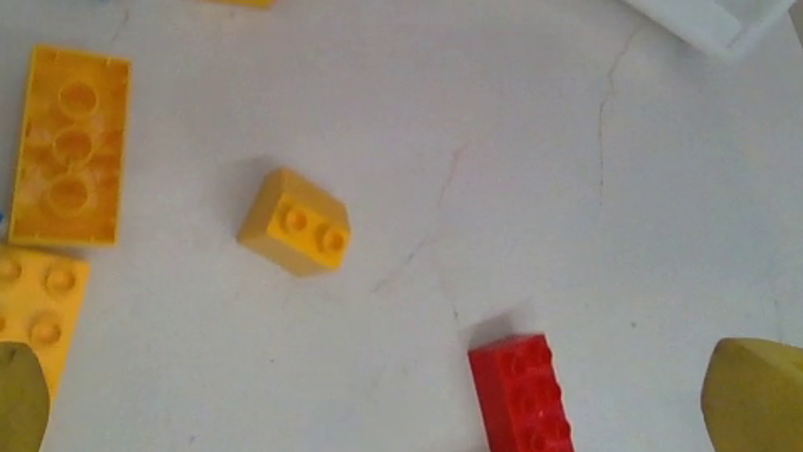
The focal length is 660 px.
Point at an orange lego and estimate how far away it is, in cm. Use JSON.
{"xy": [68, 182], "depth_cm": 20.8}
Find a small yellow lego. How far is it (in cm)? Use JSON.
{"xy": [27, 298], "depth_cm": 20.3}
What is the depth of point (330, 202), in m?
0.257
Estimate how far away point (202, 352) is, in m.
0.235
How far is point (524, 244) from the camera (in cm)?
33.0
